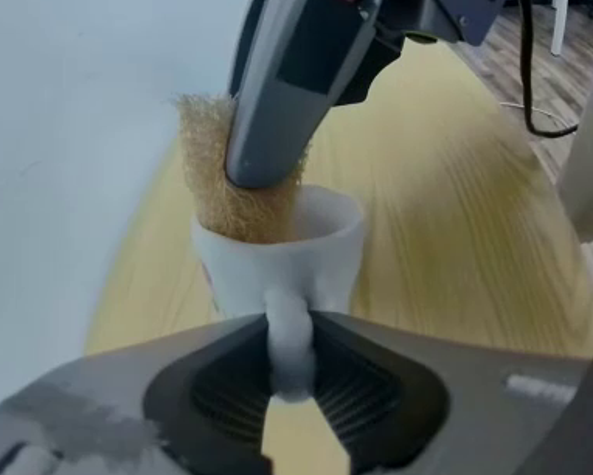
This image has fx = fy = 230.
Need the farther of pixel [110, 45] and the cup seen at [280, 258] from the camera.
Pixel [110, 45].
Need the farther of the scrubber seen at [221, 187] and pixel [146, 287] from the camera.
Pixel [146, 287].
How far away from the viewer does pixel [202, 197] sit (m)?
0.095 meters.
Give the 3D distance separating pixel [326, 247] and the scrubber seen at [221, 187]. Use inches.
2.2 inches.
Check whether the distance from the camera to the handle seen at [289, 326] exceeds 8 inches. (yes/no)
No.
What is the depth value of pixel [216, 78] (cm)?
59.8 centimeters.
